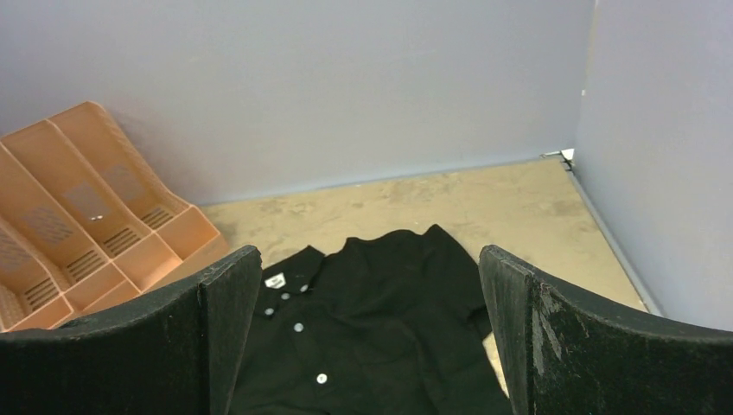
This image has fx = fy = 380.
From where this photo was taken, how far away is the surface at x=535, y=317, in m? 0.098 m
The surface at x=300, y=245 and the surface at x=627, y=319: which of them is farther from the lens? the surface at x=300, y=245
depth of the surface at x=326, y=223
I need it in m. 0.724 m
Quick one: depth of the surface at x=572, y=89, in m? 0.676 m
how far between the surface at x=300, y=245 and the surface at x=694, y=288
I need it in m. 0.566 m
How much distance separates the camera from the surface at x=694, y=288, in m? 0.413 m
